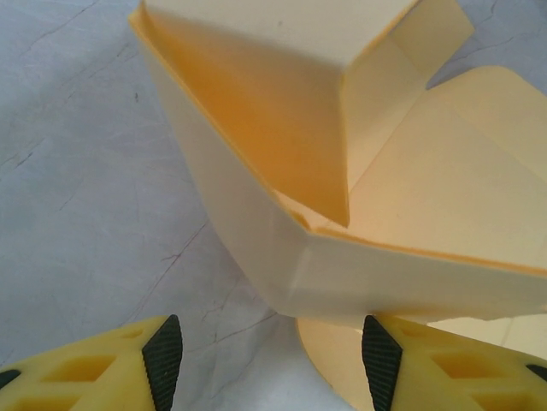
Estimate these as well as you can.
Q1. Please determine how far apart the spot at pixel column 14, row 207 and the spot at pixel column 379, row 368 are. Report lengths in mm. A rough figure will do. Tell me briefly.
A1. I'd say 152 mm.

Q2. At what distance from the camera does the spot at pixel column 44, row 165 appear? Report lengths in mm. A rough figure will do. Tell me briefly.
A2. It's 148 mm away.

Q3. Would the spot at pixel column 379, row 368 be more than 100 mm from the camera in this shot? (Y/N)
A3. N

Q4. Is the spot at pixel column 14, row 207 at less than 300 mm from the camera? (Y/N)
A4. Y

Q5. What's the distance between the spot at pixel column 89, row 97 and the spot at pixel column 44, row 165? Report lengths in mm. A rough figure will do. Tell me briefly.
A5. Just about 39 mm.

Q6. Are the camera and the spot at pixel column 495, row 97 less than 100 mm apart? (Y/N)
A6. N

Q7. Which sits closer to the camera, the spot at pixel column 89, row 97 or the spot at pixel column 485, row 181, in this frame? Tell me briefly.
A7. That would be the spot at pixel column 89, row 97.

